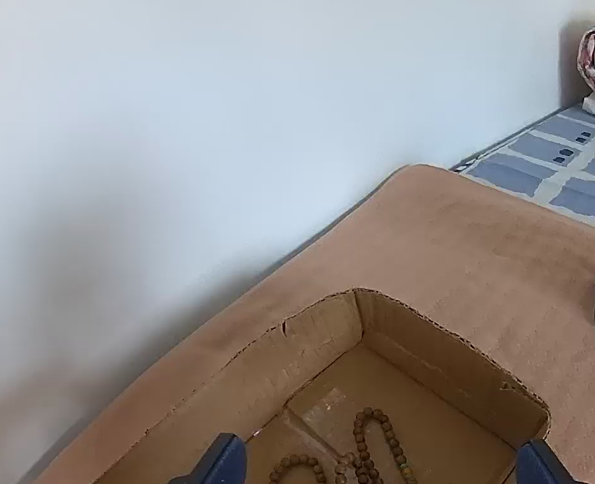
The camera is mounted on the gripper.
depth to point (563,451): 187 millimetres
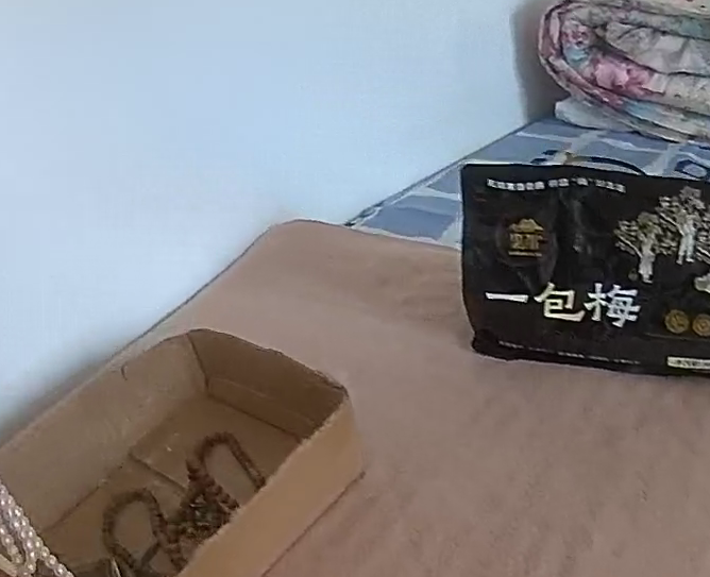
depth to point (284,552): 353 millimetres
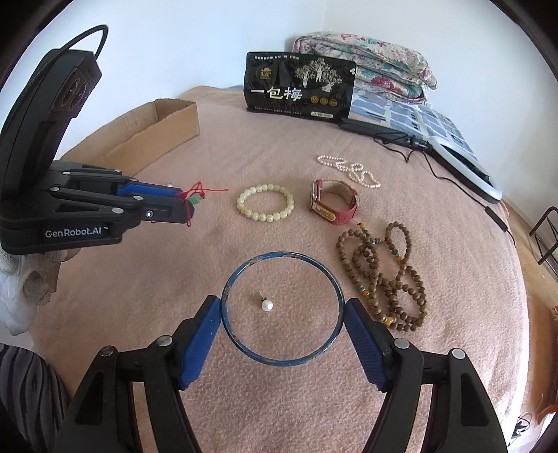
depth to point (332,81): 342 millimetres
